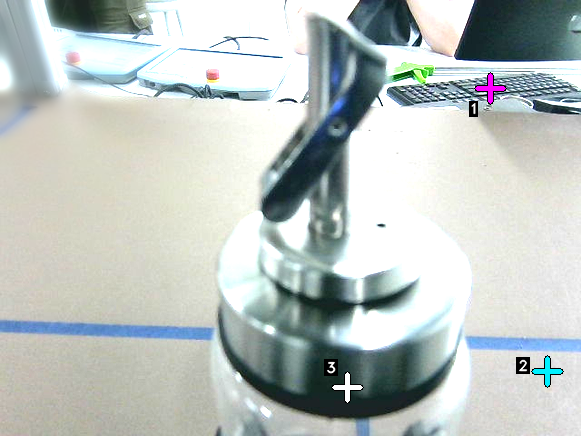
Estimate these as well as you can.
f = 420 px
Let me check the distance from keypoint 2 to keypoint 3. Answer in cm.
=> 19.9 cm.
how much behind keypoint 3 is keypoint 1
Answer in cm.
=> 75.1 cm.
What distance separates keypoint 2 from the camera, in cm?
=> 27.5 cm.
